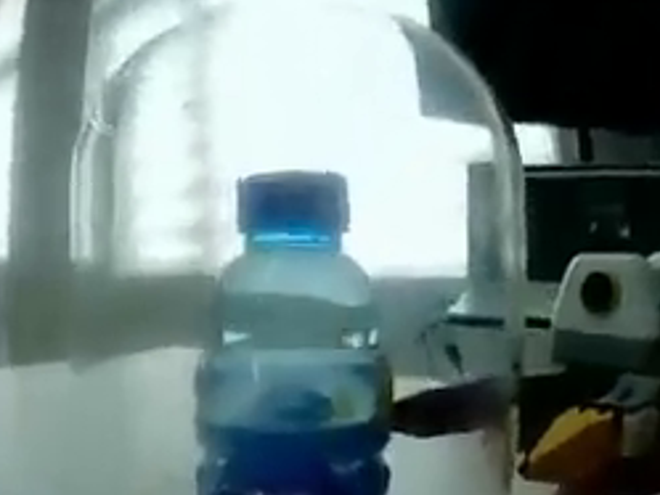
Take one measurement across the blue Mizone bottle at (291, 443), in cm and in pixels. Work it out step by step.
Physical size: about 6.0 cm
Endpoints: (202, 443), (385, 443)
Size in pixels = 385 - 202 = 183 px
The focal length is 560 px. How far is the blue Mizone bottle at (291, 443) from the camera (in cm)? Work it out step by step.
Distance from the camera = focal length * physical size / size in pixels = 560 * 6.0 / 183 = 18.4 cm
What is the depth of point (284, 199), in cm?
18.1
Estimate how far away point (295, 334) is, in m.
0.172
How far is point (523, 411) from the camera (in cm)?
29.4
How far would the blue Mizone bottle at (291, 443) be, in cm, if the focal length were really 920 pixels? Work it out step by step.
Distance from the camera = focal length * physical size / size in pixels = 920 * 6.0 / 183 = 30.2 cm
